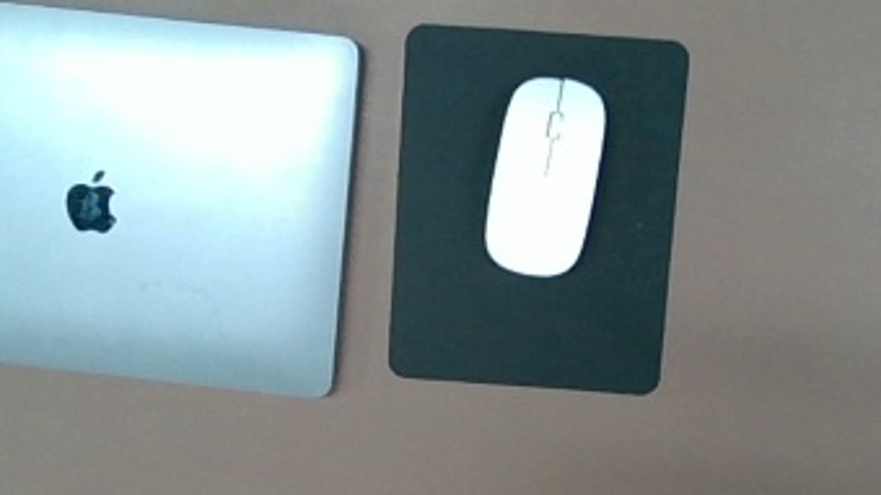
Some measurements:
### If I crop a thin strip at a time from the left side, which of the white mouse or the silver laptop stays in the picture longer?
the white mouse

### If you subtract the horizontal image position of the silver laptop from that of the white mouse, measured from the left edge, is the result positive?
yes

